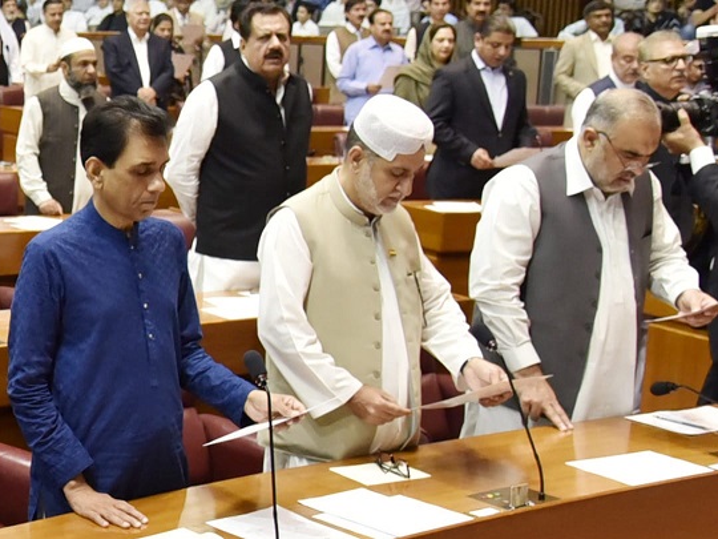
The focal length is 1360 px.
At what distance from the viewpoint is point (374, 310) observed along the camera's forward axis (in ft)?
9.36

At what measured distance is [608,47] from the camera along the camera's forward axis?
9.17 meters

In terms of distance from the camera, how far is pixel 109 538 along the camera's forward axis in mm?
2314

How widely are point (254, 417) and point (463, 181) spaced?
3950 millimetres

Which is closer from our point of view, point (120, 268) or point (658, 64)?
point (120, 268)

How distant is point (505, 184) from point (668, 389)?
0.62 meters

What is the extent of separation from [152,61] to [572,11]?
883cm

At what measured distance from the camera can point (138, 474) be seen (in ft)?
8.24

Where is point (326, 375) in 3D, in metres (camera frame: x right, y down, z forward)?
(-0.07, 0.21, 2.73)

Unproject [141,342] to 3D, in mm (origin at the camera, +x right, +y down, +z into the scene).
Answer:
(-392, 132, 2455)

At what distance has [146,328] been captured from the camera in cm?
246

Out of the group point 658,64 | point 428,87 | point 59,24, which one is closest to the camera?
point 658,64

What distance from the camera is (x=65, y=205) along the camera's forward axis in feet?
19.8

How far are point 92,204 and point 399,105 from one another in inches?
26.9

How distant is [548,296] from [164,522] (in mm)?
1263

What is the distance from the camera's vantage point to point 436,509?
2.56 m

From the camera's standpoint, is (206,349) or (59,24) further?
(59,24)

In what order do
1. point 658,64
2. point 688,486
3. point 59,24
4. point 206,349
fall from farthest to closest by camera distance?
1. point 59,24
2. point 658,64
3. point 206,349
4. point 688,486

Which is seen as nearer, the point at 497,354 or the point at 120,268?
the point at 120,268

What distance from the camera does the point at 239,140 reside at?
4.42 meters

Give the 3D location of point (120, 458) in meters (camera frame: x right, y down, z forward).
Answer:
(-0.43, 0.34, 2.47)

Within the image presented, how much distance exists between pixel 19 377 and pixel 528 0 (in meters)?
15.1

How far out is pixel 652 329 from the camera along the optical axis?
5171mm
